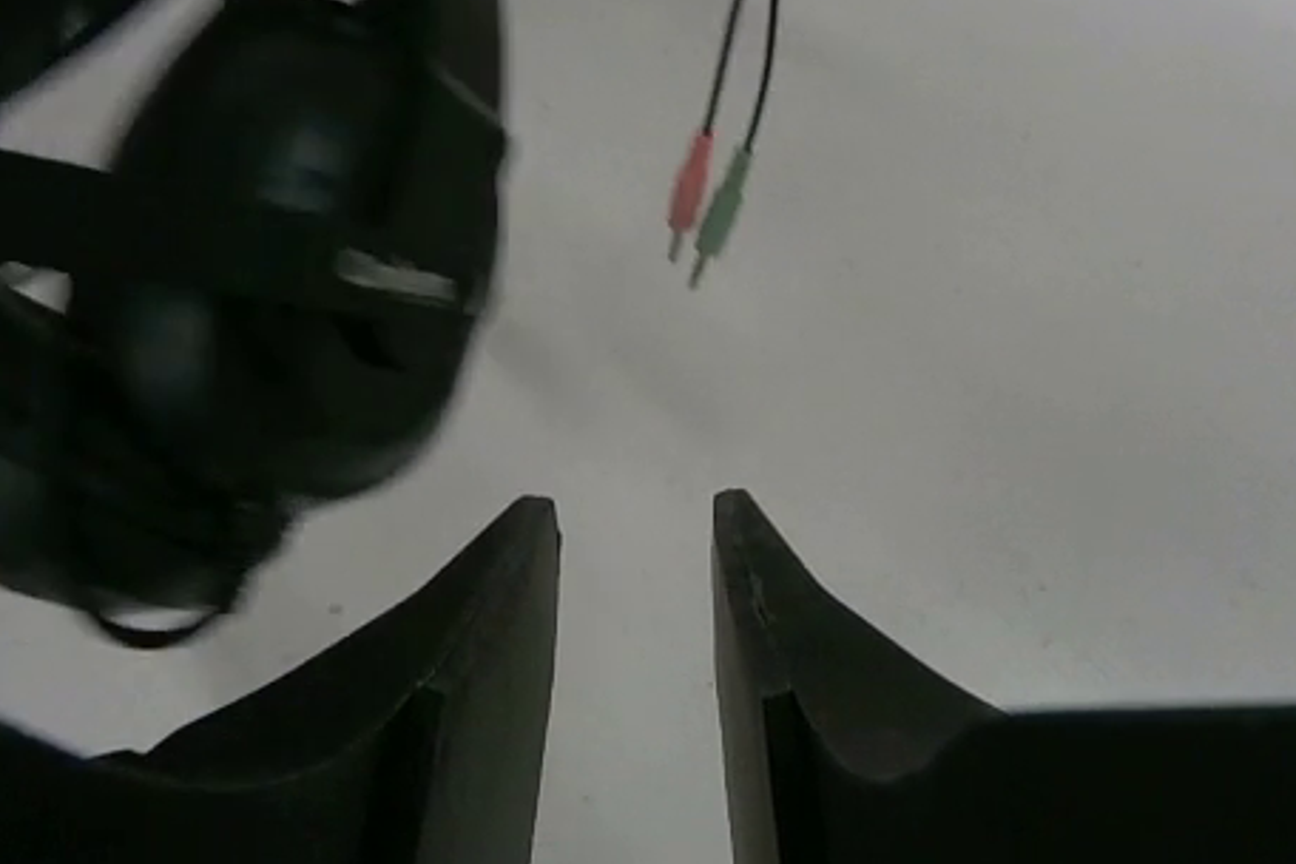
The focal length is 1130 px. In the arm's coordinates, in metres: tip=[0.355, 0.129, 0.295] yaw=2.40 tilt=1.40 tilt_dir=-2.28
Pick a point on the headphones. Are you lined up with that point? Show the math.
Headphones: pixel (115, 450)
Where the gripper would land, going straight down: (807, 819)
Gap right in the picture ≈ -0.090 m
Gap up in the picture ≈ 0.024 m
Picture right, in the arm's axes = (cos(yaw), sin(yaw)) = (cos(2.40), sin(2.40)) = (-0.737, 0.675)
Picture up, in the arm's axes = (-sin(yaw), cos(yaw)) = (-0.675, -0.737)
Move = gap right × picture right + gap up × picture up = -0.090 × (-0.737, 0.675) + 0.024 × (-0.675, -0.737) = (0.050, -0.078) m
New position = tip + move = (0.355, 0.129) + (0.050, -0.078) = (0.405, 0.051) m
Length of the move = √(0.050² + (-0.078)²) = 0.093 m
Lined up (within 0.02 m)? 0.093 ≥ 0.02, so no
